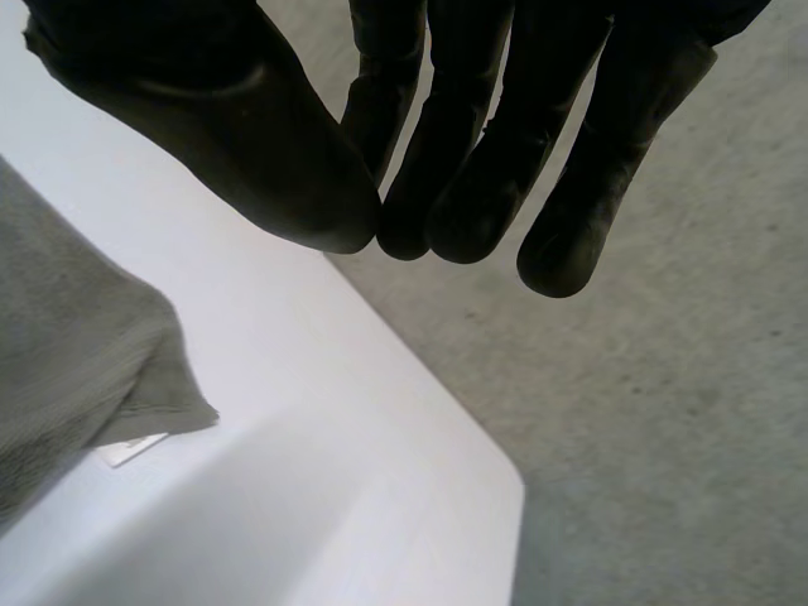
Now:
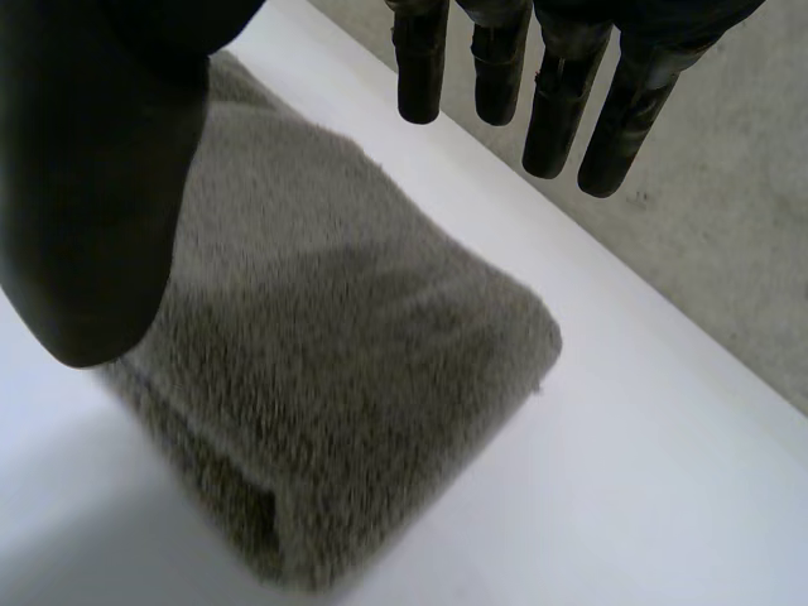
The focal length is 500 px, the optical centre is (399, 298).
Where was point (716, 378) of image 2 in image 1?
[383, 376]
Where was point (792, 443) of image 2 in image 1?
[427, 425]
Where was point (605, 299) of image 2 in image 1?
[298, 312]
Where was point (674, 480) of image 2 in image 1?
[271, 442]
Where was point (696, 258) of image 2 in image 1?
[399, 283]
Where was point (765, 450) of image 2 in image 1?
[392, 428]
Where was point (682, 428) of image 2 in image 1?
[308, 409]
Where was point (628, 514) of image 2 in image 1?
[204, 460]
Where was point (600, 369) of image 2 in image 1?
[248, 364]
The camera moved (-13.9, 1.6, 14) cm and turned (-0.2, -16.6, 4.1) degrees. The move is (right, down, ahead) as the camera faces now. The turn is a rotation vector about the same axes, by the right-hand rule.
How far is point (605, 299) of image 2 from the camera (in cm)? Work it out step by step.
Same point in image 1: (298, 312)
Lens distortion: small
With the camera's turn undone = (298, 312) rotated by (0.2, 16.6, -4.1) degrees = (445, 312)
Disparity in x = 445 - 605 = -160 px
Pixels from centre = 445 - 399 = 46 px
Depth = (focal length * move right - pixels from centre * move ahead) / disparity = (500 * (-13.9) - 46 * 14) / (-160) = (-6950 - 644) / (-160) = -7594 / (-160) = 47.5 cm
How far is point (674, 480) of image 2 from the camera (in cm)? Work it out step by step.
Same point in image 1: (271, 442)
Lens distortion: small
With the camera's turn undone = (271, 442) rotated by (0.2, 16.6, -4.1) degrees = (429, 440)
Disparity in x = 429 - 674 = -245 px
Pixels from centre = 429 - 399 = 30 px
Depth = (focal length * move right - pixels from centre * move ahead) / disparity = (500 * (-13.9) - 30 * 14) / (-245) = (-6950 - 420) / (-245) = -7370 / (-245) = 30.1 cm
